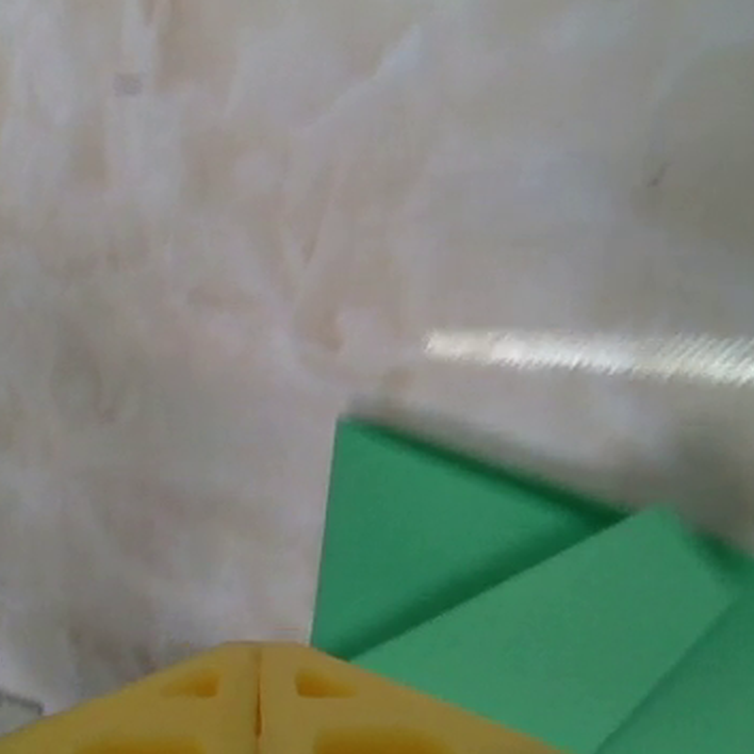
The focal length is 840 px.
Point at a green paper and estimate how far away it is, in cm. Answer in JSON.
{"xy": [586, 629], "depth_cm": 13.6}
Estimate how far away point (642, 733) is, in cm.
13.5
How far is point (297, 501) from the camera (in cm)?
18.6
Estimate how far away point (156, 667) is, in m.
0.23
